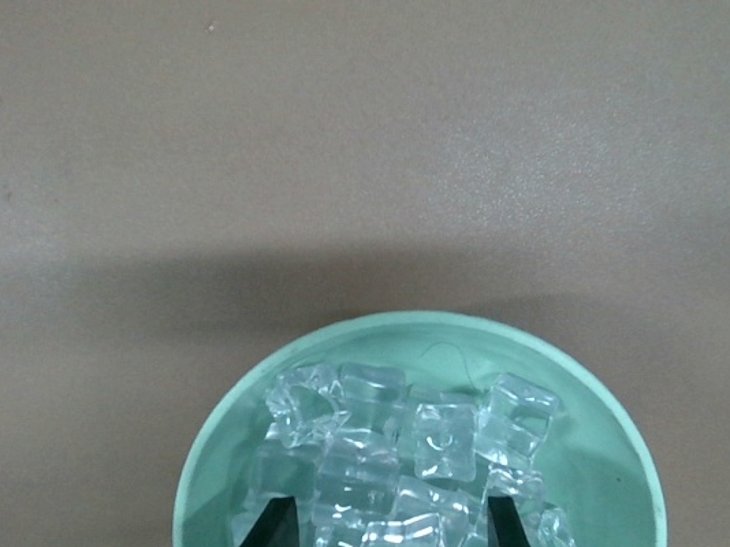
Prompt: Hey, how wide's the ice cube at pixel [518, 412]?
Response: roughly 0.9 in

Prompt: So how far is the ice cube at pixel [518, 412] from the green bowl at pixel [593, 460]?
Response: roughly 1.1 in

